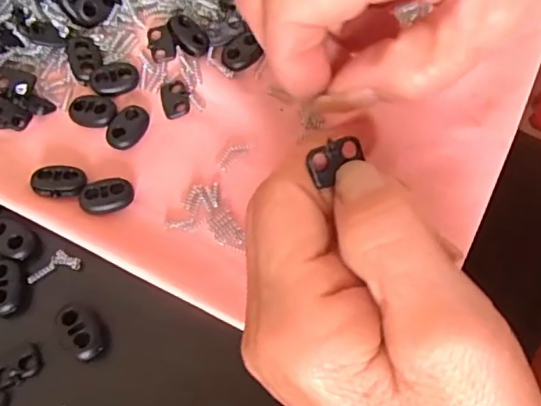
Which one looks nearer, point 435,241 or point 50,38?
point 435,241

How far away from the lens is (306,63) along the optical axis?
0.170 meters

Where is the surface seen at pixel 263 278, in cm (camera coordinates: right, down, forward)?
(-0.2, 2.0, 14.2)

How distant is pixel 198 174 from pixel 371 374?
13.0cm

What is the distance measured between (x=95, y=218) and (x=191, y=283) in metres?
0.049

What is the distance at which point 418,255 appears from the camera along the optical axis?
12.6cm

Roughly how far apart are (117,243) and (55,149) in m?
0.059

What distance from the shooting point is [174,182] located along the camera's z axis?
0.764 ft

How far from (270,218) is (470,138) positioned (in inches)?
4.81

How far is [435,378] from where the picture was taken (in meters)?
0.123

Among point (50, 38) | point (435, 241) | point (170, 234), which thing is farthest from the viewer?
point (50, 38)

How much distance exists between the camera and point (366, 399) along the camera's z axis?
5.06 inches

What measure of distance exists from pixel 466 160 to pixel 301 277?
0.124 m

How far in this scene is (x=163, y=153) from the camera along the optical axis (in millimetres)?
239

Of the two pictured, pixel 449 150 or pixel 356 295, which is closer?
pixel 356 295

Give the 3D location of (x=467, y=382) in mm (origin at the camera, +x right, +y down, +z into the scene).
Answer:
(44, 40, 122)

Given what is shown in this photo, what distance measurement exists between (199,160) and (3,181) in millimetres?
82

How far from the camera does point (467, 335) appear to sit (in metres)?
0.121

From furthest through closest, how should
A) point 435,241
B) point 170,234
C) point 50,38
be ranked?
1. point 50,38
2. point 170,234
3. point 435,241

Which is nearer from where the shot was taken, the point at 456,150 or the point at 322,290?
the point at 322,290

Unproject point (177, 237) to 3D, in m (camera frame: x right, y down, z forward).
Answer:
(-0.037, 0.014, 0.219)

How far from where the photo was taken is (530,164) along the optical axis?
0.456 meters

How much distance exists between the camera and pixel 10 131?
0.242m
